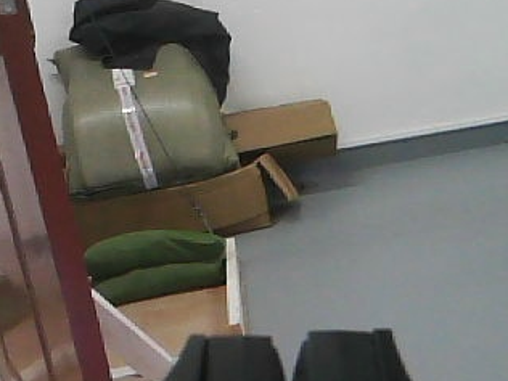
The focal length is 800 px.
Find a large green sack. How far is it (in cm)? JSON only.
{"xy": [188, 147], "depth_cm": 290.0}
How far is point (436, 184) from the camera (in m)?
3.25
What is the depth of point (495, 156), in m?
3.47
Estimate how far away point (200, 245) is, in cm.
252.1
